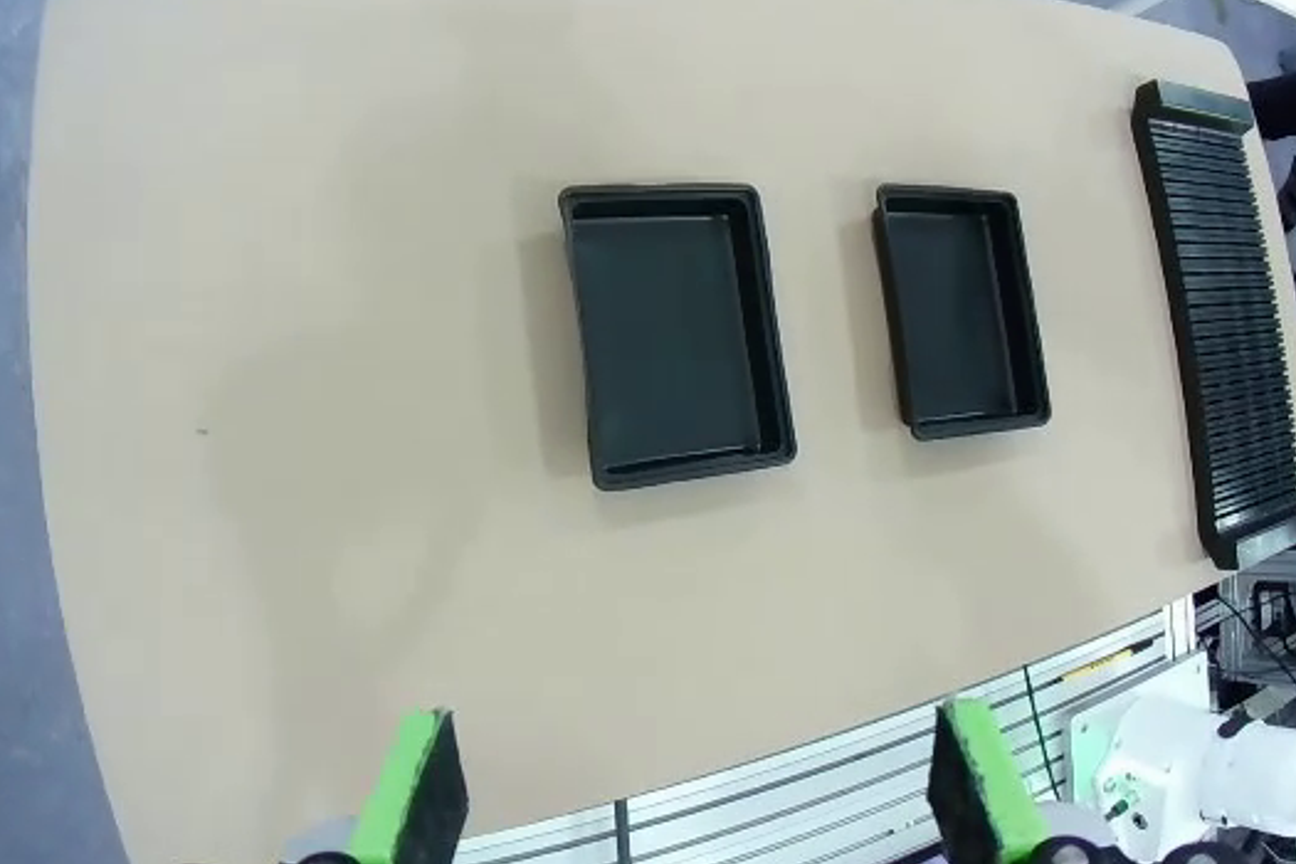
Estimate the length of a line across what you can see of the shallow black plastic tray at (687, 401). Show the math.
Physical size: about 12.6 cm
Edge pixels: (584, 340), (772, 318)
Size in the image = sqrt((772 - 584)^2 + (340 - 318)^2) = 189 px
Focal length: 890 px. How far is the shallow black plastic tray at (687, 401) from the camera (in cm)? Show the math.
Depth = focal length * physical size / size in the image = 890 * 12.6 / 189 = 59.3 cm
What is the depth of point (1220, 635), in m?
1.879
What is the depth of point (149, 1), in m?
0.461
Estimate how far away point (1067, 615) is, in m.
0.706
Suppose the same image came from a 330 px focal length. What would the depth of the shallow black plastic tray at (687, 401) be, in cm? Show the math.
Depth = focal length * physical size / size in the image = 330 * 12.6 / 189 = 22.0 cm
